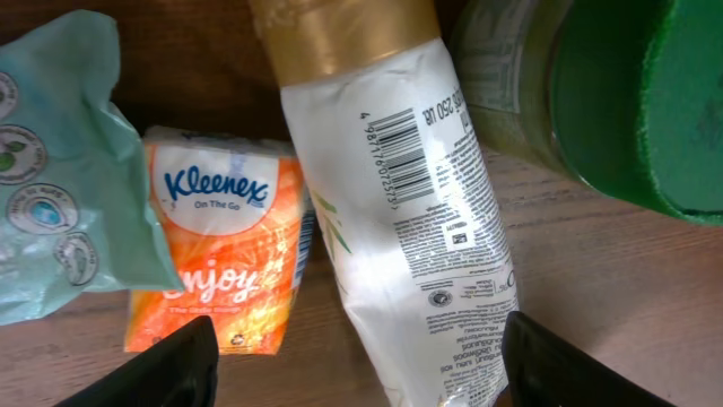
Going straight to the pale green toilet tissue pack near column 81, row 233 from the barcode near column 395, row 129, does the wrist move toward the image's right or left side?
Answer:
left
If this photo were turned upside down, which would then appear lower in it: the pale green toilet tissue pack near column 81, row 233 or the green ribbed lid near column 636, row 92?
Answer:
the green ribbed lid
In standard image coordinates, is the x value of the green ribbed lid near column 636, row 92 greater than half the image width?
Answer:
yes
If the green ribbed lid near column 636, row 92 and the barcode near column 395, row 129 were accidentally swapped, on which side of the green ribbed lid near column 636, row 92 would the barcode near column 395, row 129 then be, left or right?
Answer:
right
Where would you grab the pale green toilet tissue pack near column 81, row 233, its right or left side, to pull it out toward the nearest side edge of the image?
Answer:
left
First claim: the barcode near column 395, row 129 is nearer the camera than the green ribbed lid near column 636, row 92. Second claim: the green ribbed lid near column 636, row 92 is nearer the camera than the barcode near column 395, row 129. Which is true, the first claim or the second claim?
Answer:
the second claim
